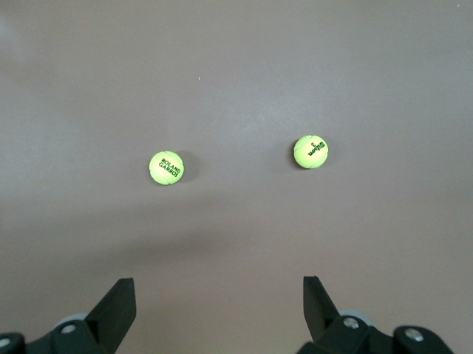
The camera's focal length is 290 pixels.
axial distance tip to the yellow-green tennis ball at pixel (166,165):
399 mm
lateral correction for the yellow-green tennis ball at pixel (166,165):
left
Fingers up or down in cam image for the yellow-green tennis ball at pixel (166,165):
up
